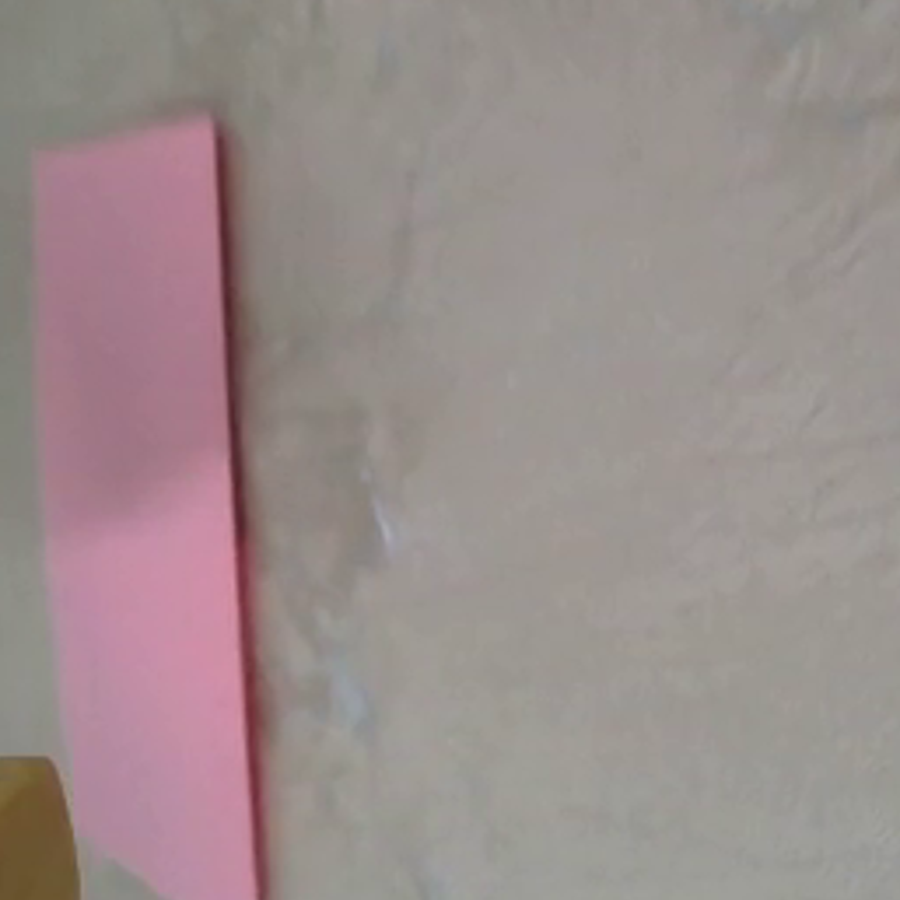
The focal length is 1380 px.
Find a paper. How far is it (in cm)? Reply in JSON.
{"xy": [148, 509], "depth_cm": 36.1}
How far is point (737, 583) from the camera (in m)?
0.235
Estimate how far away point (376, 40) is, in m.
0.290
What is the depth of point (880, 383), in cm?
21.5
